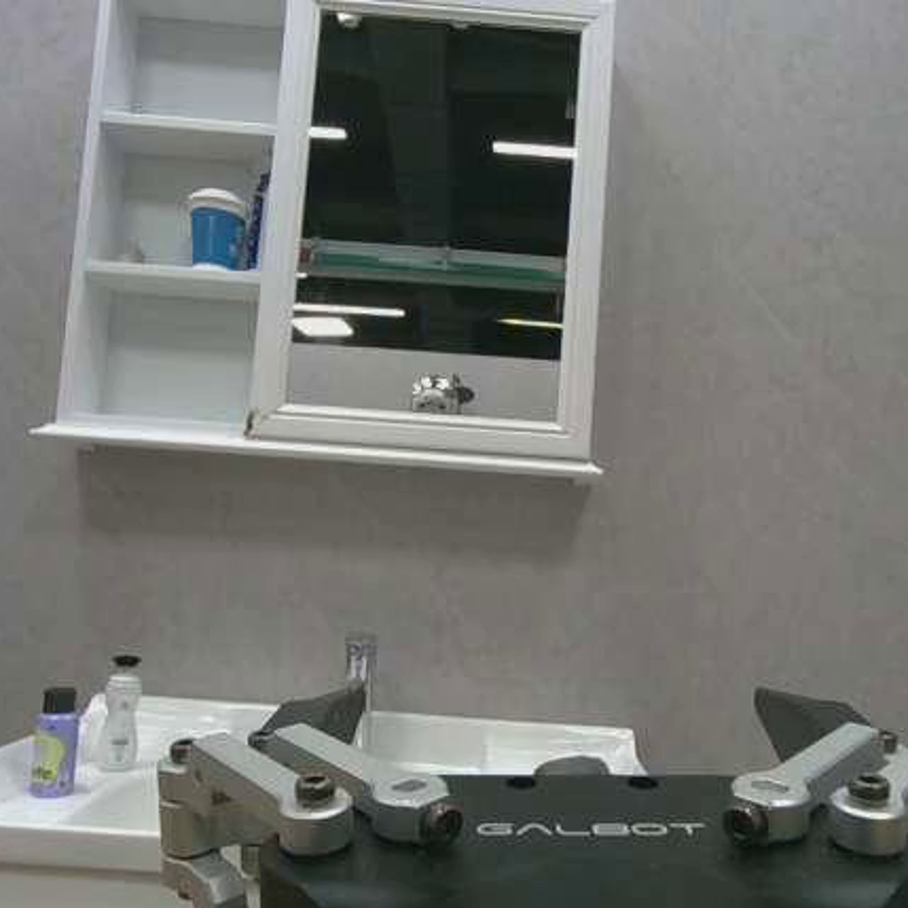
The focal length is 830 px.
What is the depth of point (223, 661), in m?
1.23
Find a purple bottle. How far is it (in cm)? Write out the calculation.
Position in the image: (58, 720)
Edges: (50, 796), (61, 686)
Size in the image = √((61 - 50)² + (796 - 686)²) = 111 px
Physical size ≈ 12.3 cm
Depth = focal length · physical size / size in the image = 830 · 12.3 / 111 = 92.0 cm
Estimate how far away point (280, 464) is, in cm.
124.3
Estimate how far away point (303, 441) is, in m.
1.15
